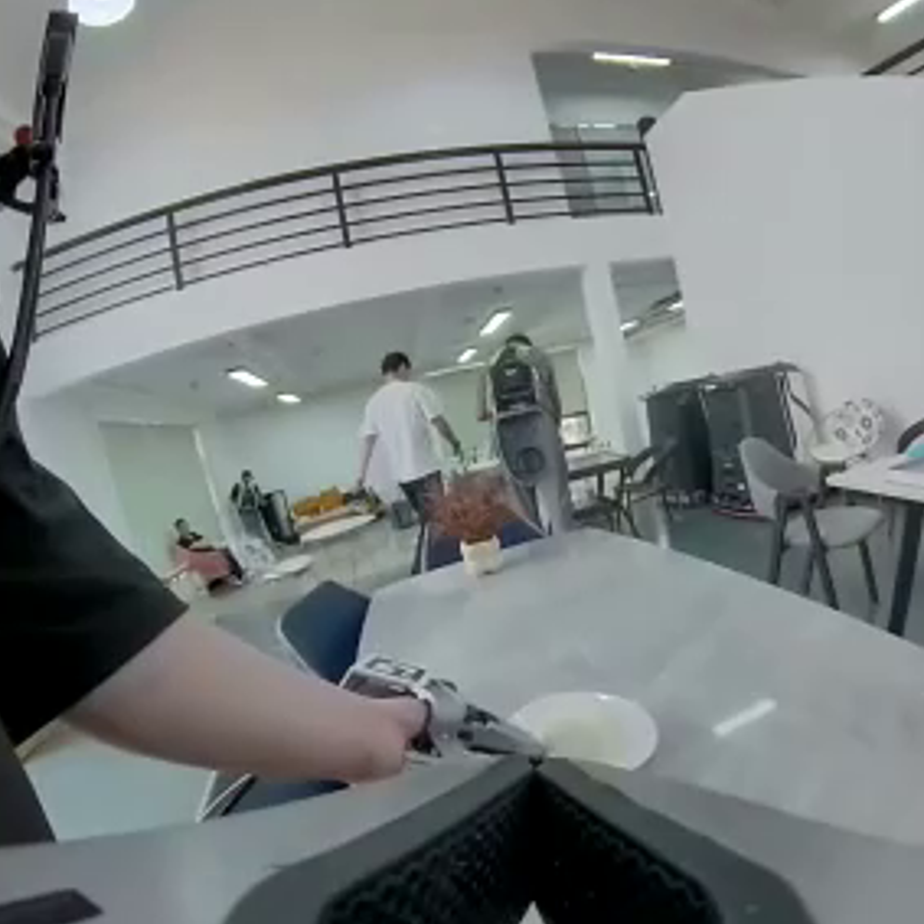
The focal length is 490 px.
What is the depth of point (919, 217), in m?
2.190
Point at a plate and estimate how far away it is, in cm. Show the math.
Pixel: (605, 729)
Opposite edges: (517, 715), (659, 738)
Span in the image = √((659 - 517)² + (738 - 715)²) = 144 px
Actual span ≈ 14.1 cm
Distance from the camera = focal length × actual span / span in the image = 490 × 14.1 / 144 = 48.0 cm
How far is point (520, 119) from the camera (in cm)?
399.6
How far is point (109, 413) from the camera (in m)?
4.401
